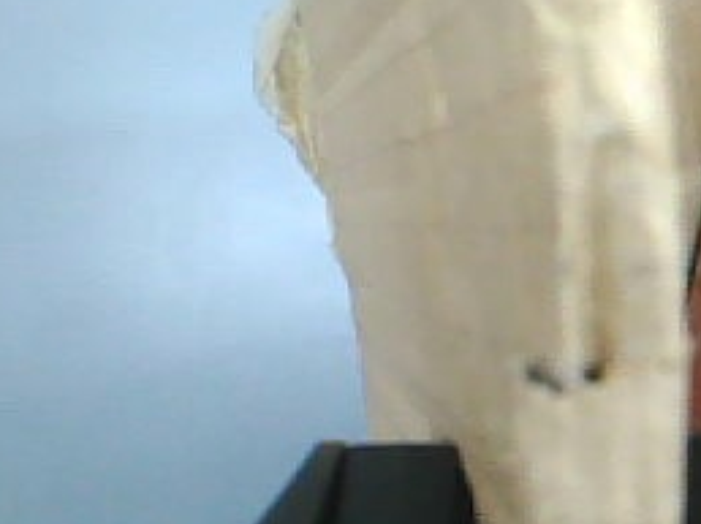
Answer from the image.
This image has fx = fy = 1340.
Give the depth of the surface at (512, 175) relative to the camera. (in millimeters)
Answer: 94 millimeters
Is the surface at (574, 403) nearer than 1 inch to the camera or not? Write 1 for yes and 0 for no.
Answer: 0
